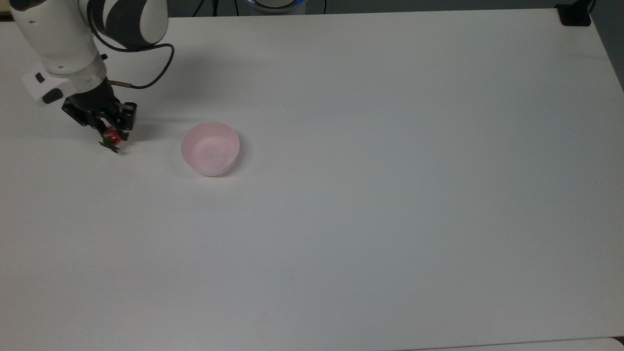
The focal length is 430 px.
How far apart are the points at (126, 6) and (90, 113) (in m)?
0.263
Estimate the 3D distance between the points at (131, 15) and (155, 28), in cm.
4.0
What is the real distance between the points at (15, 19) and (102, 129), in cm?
30.7
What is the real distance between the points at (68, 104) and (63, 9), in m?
0.253
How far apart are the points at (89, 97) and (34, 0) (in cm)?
19.3
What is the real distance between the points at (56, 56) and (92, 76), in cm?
6.8
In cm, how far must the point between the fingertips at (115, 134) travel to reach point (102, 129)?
2.9
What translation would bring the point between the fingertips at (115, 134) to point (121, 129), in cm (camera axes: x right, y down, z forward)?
2.9, -0.6, -4.1
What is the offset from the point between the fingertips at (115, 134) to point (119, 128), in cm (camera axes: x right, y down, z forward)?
2.7, -0.8, -4.3
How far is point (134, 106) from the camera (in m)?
0.833
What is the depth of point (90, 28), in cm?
70.6
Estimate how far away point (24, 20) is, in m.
0.602
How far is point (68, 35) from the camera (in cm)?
64.1
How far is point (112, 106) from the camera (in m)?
0.807
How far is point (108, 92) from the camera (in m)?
0.783
